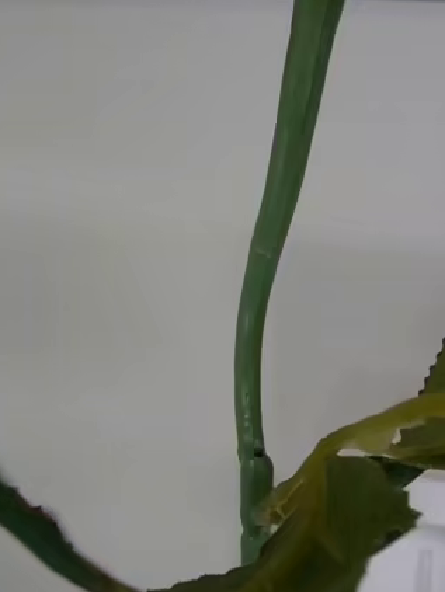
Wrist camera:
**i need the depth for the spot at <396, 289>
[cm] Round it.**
Approx. 29 cm.

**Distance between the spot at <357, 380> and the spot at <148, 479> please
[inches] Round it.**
Approx. 5 in.

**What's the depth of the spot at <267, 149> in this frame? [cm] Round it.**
Approx. 30 cm.

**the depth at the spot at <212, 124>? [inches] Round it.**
Approx. 12 in.

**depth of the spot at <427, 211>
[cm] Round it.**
Approx. 29 cm.

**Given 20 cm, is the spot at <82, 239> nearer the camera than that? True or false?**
False.

